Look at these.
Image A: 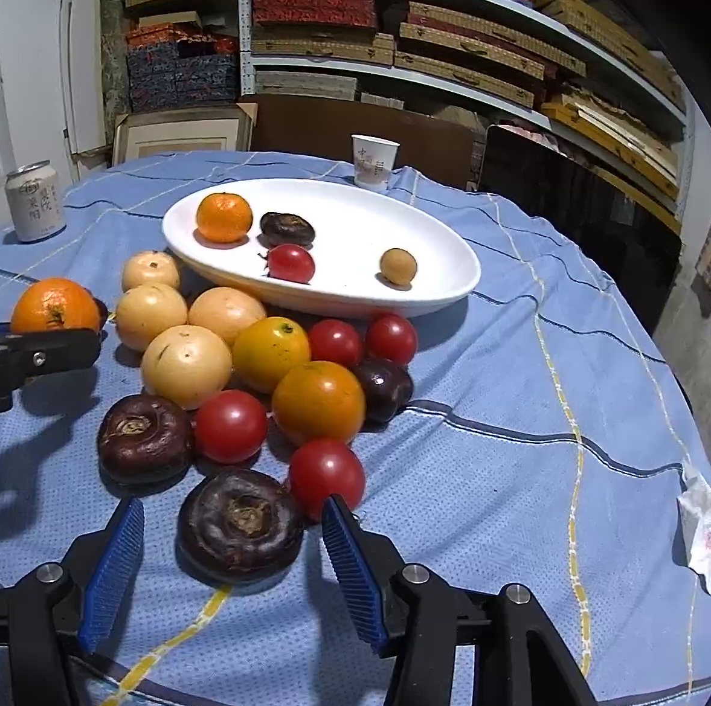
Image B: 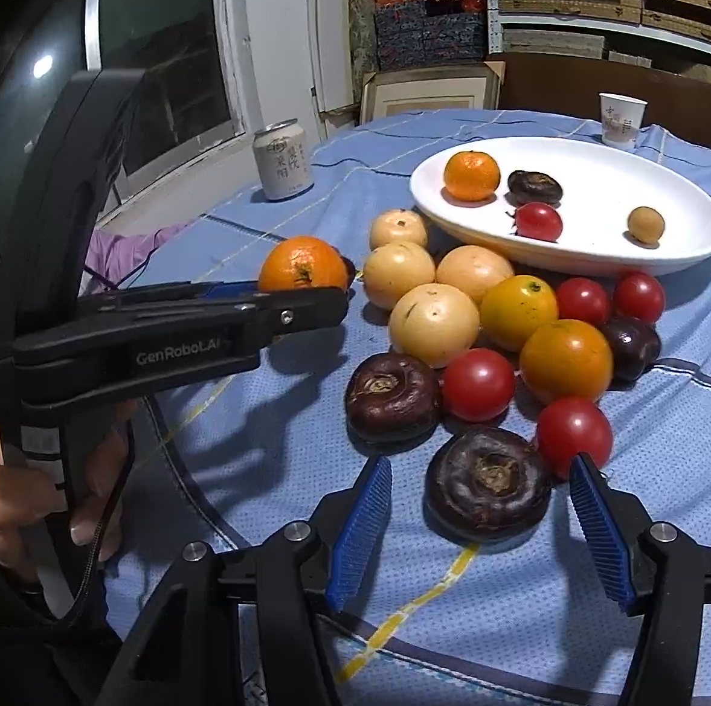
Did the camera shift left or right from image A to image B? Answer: left
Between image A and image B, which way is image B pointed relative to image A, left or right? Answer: left
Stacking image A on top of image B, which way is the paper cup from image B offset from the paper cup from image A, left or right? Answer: right
